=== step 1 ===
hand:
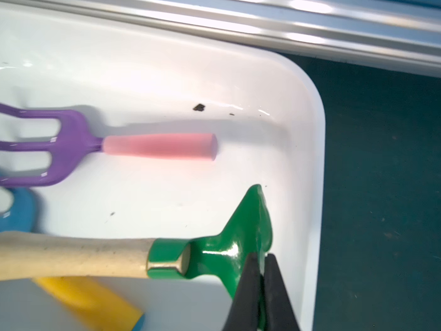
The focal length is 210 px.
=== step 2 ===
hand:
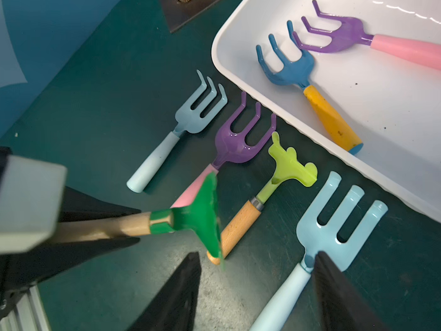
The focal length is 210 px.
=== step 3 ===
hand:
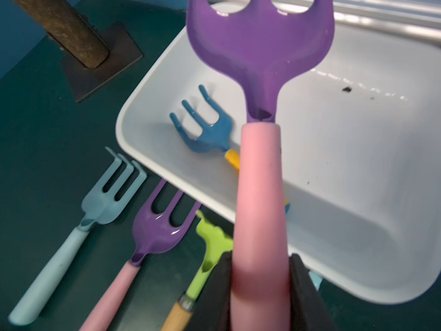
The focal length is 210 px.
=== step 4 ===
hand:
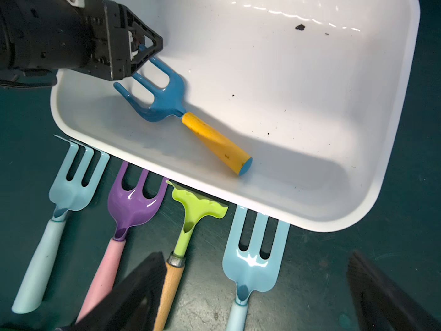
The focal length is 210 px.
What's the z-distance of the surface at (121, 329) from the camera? The surface at (121, 329) has a depth from the camera of 0.081 meters.
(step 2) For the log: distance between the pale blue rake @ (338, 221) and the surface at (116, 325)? The pale blue rake @ (338, 221) and the surface at (116, 325) are 0.324 meters apart.
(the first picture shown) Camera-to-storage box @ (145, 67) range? Seen from the camera, the storage box @ (145, 67) lies at a depth of 0.208 meters.
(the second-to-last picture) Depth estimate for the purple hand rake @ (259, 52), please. Measured from the camera, the purple hand rake @ (259, 52) is 0.103 meters away.
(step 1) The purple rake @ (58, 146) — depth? By my estimate, the purple rake @ (58, 146) is 0.224 meters from the camera.
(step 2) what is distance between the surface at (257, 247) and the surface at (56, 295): Measured point to point, the surface at (257, 247) and the surface at (56, 295) are 0.337 meters apart.
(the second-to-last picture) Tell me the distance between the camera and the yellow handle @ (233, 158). In camera coordinates, the yellow handle @ (233, 158) has a depth of 0.273 meters.
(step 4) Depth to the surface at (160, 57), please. The surface at (160, 57) has a depth from the camera of 0.309 meters.
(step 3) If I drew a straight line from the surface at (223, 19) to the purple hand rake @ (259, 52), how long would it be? The 3D distance between the surface at (223, 19) and the purple hand rake @ (259, 52) comes to 0.024 meters.
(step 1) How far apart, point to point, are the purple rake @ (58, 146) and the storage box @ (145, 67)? The real-world distance between the purple rake @ (58, 146) and the storage box @ (145, 67) is approximately 0.108 meters.
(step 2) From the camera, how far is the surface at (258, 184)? The distance between the lens and the surface at (258, 184) is 0.291 meters.
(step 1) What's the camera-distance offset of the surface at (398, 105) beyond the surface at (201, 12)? The difference in camera distance, the surface at (398, 105) minus the surface at (201, 12), is 0.035 meters.
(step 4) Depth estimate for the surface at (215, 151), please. The depth at the surface at (215, 151) is 0.257 meters.
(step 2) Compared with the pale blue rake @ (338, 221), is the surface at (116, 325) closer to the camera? No.
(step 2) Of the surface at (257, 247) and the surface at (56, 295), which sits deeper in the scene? Checking the surface at (257, 247) against the surface at (56, 295), the farther from the camera turns out to be the surface at (56, 295).
